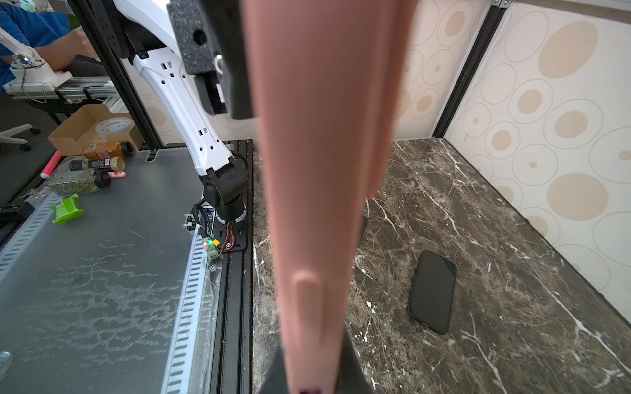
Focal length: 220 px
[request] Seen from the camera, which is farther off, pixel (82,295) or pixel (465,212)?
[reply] pixel (465,212)
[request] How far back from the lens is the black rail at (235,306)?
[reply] roughly 407 mm
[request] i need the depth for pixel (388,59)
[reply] roughly 31 mm
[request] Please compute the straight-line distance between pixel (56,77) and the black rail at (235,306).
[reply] roughly 1222 mm
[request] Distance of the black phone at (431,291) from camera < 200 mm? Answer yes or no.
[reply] no
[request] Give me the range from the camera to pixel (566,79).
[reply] roughly 517 mm
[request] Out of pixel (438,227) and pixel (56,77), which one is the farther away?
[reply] pixel (56,77)
